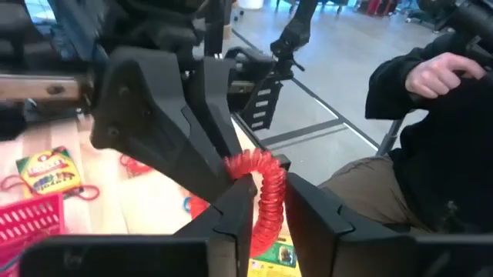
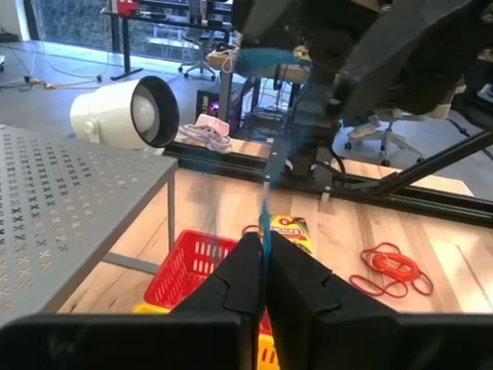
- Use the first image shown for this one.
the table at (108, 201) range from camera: 392 millimetres
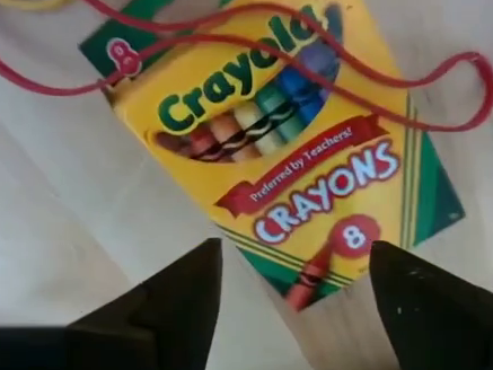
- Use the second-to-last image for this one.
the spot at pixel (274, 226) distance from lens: 494 millimetres
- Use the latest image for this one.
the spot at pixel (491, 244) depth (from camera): 139 millimetres
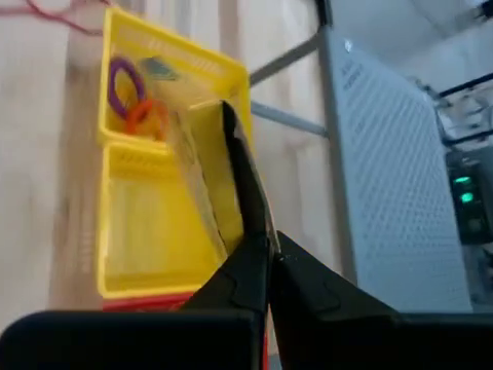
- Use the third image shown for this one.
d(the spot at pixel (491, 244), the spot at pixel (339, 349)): 77 millimetres
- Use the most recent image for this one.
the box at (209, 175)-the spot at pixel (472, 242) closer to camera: The box at (209, 175)
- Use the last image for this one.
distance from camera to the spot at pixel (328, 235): 494 millimetres
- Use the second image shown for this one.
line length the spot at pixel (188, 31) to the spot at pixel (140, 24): 595 millimetres
